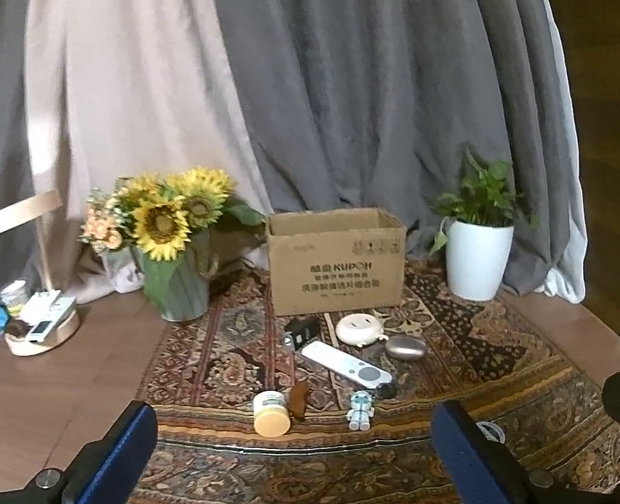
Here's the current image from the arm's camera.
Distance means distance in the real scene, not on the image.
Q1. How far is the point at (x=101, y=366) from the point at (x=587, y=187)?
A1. ~972 mm

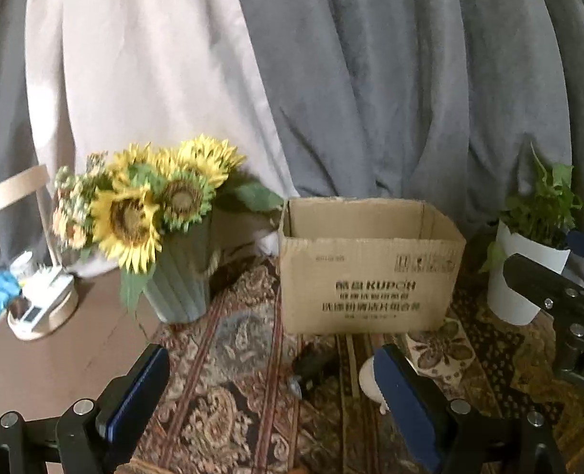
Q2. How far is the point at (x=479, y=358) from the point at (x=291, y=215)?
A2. ~356 mm

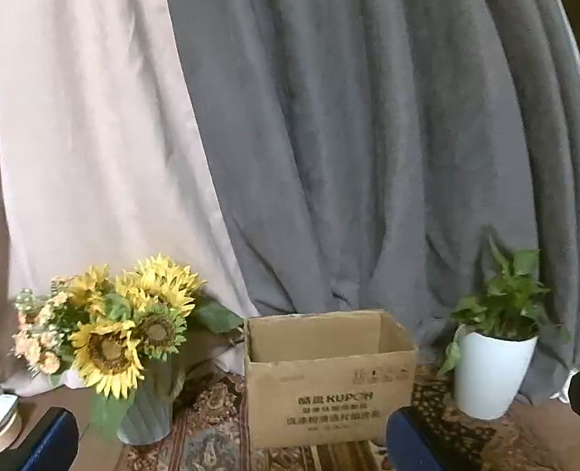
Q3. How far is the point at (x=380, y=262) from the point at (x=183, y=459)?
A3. ~416 mm

